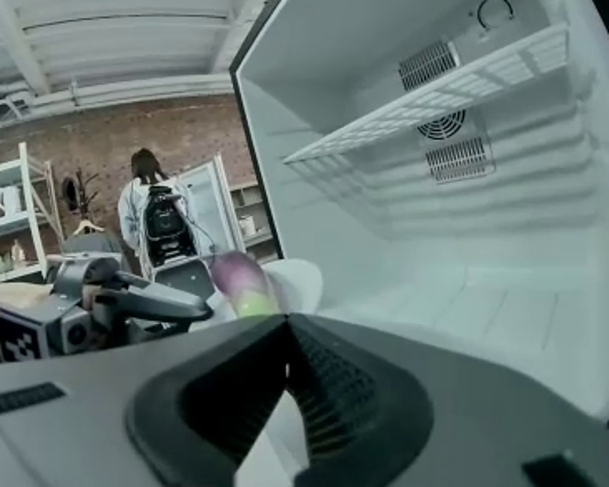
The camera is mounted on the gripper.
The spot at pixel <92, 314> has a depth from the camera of 7.5 inches.
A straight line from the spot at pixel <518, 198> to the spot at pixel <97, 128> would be 135.5 inches long.
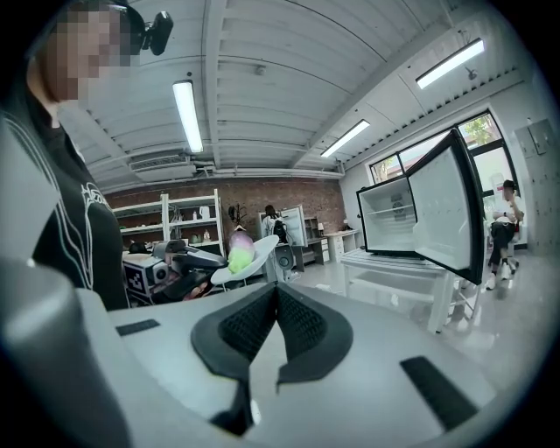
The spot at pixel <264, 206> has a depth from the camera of 140.0 inches.
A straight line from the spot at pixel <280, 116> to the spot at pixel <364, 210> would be 86.0 inches long.
